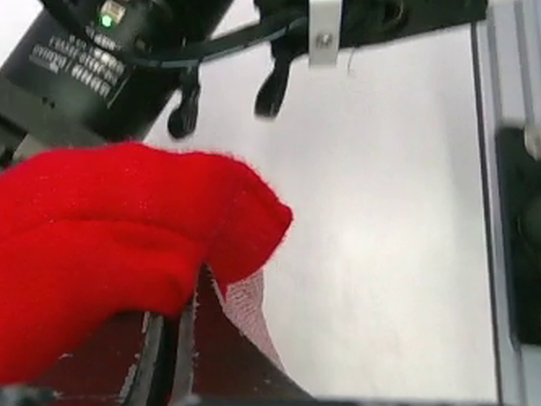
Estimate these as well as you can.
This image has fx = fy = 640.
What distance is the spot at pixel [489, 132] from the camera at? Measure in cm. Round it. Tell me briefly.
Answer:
Approximately 57cm.
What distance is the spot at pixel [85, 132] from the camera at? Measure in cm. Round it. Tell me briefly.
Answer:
Approximately 20cm.
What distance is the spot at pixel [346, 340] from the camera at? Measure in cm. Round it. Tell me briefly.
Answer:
Approximately 48cm.
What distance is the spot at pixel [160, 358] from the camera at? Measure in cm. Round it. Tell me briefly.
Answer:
Approximately 9cm.
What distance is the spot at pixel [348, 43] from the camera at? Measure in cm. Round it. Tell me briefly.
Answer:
Approximately 21cm.
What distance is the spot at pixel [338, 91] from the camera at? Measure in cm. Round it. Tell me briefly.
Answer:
Approximately 56cm.
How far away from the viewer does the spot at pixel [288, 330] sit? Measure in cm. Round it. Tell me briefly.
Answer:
Around 48cm.
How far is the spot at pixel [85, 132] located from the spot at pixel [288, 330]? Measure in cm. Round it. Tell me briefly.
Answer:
About 31cm.
